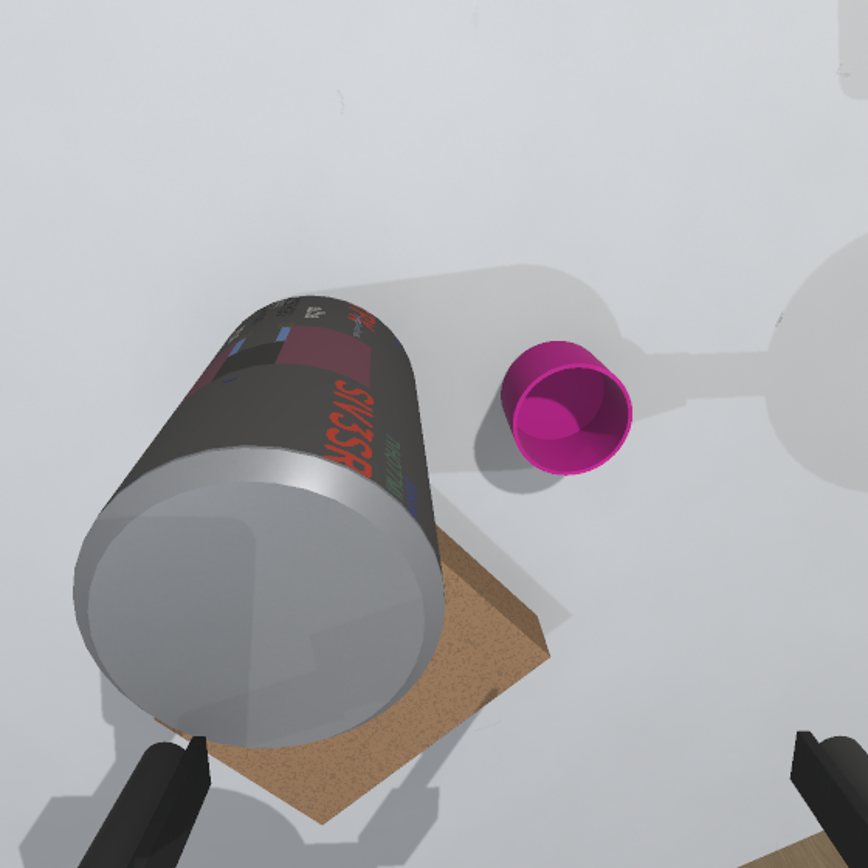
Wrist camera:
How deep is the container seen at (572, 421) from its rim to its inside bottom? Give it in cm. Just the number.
2.4
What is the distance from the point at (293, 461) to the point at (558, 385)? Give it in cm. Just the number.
14.2
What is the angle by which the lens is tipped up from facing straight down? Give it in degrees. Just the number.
24
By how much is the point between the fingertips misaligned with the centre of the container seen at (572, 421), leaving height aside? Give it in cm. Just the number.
4.4
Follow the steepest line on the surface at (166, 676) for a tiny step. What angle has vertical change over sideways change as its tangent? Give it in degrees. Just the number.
0
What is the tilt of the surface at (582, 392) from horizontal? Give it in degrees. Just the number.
0
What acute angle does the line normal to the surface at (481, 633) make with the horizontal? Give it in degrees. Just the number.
90
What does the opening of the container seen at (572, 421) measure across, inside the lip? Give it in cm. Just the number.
3.5
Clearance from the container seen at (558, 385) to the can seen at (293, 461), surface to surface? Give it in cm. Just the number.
2.9
